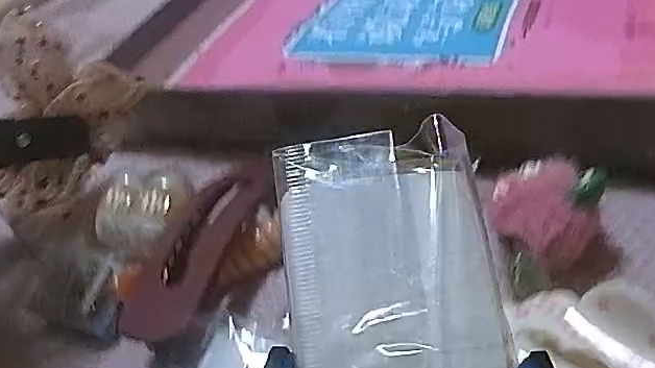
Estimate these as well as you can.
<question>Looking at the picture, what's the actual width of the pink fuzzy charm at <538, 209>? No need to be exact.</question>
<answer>Around 36 millimeters across.</answer>
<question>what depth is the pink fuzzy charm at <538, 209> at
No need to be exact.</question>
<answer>It's 197 millimeters away.</answer>
